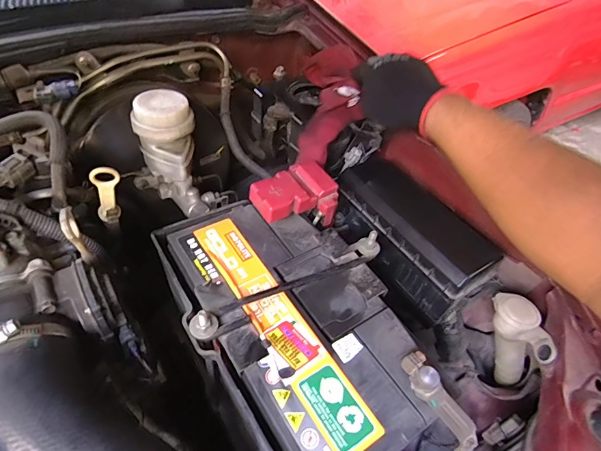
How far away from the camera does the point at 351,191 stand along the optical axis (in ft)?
1.76

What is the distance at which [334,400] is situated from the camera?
323 mm

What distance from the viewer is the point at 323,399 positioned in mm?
323

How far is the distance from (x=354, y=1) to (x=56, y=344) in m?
1.71

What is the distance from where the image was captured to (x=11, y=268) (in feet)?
1.15

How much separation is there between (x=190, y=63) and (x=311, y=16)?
0.23 metres

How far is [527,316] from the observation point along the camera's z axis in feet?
1.36

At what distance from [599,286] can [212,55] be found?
56.1 centimetres

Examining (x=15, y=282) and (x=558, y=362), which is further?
(x=558, y=362)

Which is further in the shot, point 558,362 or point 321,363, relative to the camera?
point 558,362

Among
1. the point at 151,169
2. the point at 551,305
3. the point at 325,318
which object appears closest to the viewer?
the point at 325,318

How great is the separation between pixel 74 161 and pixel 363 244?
0.46 meters

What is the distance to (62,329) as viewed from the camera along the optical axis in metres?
0.32

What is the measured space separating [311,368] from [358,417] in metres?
0.06

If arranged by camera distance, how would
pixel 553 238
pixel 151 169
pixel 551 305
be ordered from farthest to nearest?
pixel 151 169 → pixel 551 305 → pixel 553 238

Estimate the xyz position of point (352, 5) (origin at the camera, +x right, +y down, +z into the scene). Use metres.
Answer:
(0.213, -0.916, 1.608)

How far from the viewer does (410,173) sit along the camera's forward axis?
0.61m

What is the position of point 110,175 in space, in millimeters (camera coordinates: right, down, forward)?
(-215, -56, 428)

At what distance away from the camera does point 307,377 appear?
0.33m

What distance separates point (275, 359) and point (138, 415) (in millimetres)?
168

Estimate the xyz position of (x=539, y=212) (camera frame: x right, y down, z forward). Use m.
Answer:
(0.199, -0.011, 0.325)

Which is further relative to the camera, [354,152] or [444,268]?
[354,152]

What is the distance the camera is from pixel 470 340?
562 millimetres
